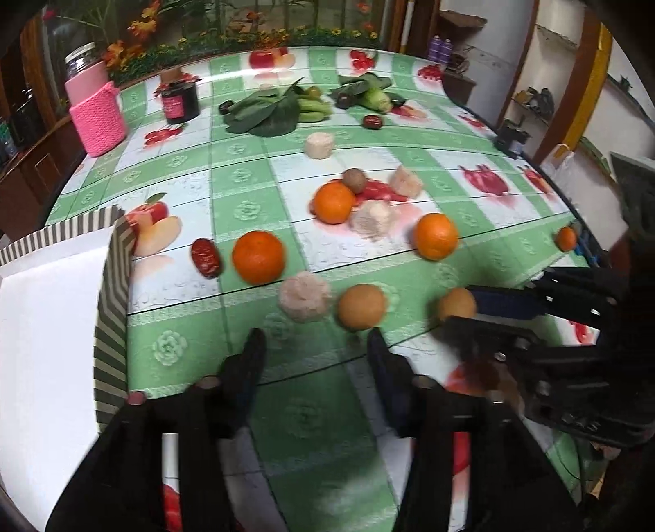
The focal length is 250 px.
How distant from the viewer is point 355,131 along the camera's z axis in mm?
277

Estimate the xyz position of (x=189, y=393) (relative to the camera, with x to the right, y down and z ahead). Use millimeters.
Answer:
(-41, 41, 68)

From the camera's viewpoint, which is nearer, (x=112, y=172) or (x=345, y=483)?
(x=345, y=483)

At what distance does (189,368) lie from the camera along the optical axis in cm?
12.1

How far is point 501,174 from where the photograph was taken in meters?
0.275

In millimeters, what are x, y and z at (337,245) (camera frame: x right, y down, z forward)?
(15, -16, 176)

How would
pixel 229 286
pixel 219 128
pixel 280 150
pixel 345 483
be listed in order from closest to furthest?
pixel 345 483
pixel 229 286
pixel 280 150
pixel 219 128

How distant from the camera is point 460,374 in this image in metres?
0.127

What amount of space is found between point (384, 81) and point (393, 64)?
0.543 ft

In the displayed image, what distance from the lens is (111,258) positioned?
0.393 feet

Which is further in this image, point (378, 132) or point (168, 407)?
point (378, 132)

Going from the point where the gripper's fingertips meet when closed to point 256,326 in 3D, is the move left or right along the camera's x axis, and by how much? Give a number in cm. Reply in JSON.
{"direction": "left", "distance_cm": 3.3}

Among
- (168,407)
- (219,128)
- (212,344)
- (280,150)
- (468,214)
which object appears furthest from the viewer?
(219,128)

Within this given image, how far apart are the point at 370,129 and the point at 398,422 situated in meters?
0.322

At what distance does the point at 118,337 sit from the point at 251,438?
9.6cm

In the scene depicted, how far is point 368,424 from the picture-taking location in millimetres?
111

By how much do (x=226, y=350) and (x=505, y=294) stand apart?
0.165 meters

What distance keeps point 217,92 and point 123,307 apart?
42.0 centimetres

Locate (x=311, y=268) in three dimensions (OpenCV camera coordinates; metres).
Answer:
(-0.003, 0.000, 0.164)

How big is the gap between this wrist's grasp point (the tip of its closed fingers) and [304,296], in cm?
2.1

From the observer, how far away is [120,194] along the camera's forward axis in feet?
0.648

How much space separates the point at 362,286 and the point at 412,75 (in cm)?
58.9

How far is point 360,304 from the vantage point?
12.9cm

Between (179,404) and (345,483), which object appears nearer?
(179,404)

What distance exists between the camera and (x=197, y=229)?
0.577 feet

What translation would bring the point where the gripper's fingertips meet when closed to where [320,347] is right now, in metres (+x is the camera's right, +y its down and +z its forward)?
(0.003, 0.009, 0.005)

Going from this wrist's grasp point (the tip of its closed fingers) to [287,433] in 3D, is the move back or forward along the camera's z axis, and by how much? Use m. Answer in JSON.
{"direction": "back", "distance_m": 0.024}
